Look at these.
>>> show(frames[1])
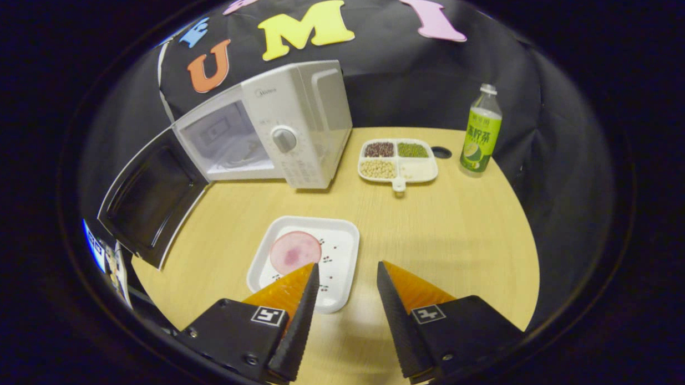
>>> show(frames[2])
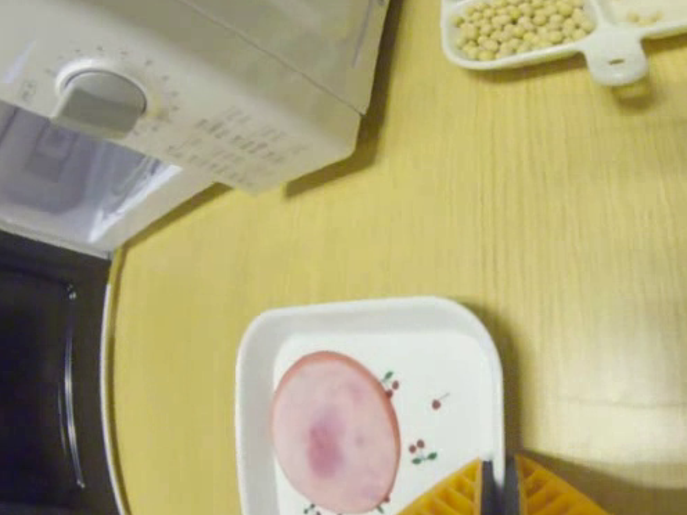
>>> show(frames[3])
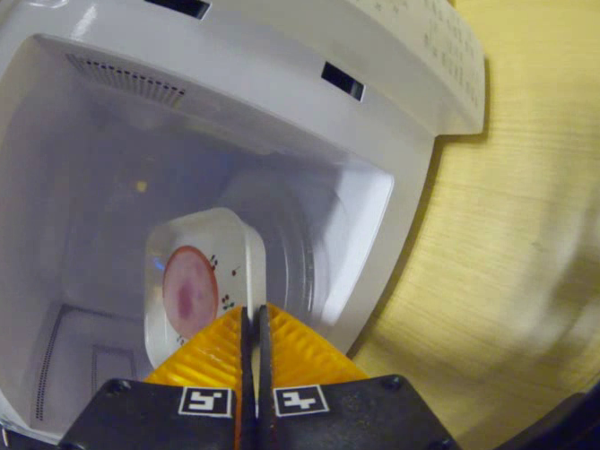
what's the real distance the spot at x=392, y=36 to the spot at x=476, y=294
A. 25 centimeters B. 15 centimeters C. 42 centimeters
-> B
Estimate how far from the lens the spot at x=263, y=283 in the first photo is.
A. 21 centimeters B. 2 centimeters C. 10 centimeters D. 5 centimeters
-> A
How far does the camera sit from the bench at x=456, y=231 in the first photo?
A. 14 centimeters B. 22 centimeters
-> B
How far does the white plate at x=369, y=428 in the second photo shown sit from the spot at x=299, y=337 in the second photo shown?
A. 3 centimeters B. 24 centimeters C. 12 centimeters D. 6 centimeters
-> D
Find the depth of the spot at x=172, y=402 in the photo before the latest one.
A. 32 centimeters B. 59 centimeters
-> A
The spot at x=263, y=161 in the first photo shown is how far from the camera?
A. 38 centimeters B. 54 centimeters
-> A
